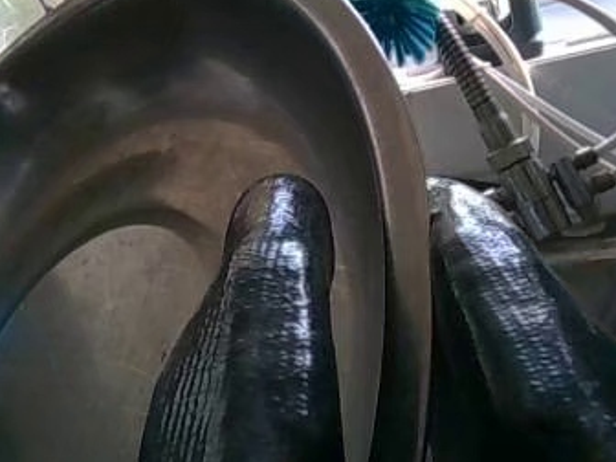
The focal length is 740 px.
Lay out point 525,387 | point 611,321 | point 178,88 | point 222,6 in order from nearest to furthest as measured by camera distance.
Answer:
point 525,387 → point 222,6 → point 178,88 → point 611,321

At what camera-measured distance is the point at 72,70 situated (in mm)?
195

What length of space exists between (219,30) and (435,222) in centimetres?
9.4

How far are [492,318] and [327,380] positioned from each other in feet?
0.055

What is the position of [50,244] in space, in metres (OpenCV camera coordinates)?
(-0.075, 0.004, 0.208)

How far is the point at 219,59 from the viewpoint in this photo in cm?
16.7

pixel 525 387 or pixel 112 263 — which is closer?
pixel 525 387

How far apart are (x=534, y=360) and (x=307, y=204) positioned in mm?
33

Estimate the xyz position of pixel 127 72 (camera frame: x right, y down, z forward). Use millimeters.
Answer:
(-48, -42, 188)

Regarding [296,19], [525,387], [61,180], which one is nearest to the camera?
[525,387]

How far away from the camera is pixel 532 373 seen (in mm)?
64

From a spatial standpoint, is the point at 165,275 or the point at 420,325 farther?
the point at 165,275

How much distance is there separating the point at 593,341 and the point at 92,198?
0.161 m

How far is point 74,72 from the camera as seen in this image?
0.639ft

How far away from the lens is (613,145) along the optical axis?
394mm

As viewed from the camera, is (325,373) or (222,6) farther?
(222,6)

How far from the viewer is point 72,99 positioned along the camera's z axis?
7.87 inches

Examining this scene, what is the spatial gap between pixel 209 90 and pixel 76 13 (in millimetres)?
44

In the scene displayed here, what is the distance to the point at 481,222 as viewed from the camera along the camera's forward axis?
0.082m

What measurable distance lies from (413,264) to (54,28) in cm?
14.4

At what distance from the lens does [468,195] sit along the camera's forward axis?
0.088m

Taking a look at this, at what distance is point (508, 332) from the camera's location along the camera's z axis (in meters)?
0.068

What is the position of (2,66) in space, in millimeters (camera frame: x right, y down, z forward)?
(-88, -47, 200)
